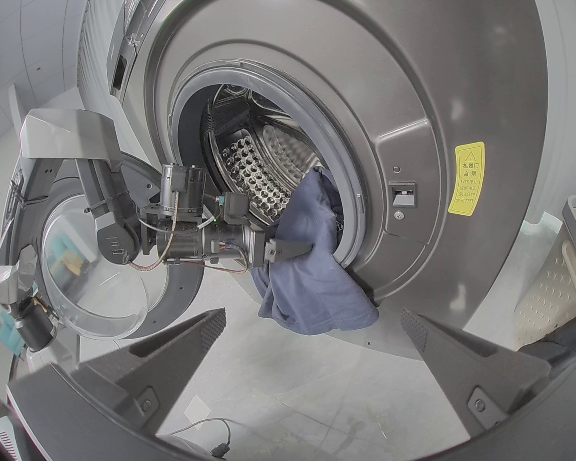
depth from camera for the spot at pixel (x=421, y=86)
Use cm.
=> 7
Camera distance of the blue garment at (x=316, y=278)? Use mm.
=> 264
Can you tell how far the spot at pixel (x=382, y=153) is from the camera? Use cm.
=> 12
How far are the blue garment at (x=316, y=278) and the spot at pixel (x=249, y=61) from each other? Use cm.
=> 26
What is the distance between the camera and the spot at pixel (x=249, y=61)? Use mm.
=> 124
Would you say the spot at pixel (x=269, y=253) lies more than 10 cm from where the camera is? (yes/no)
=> yes
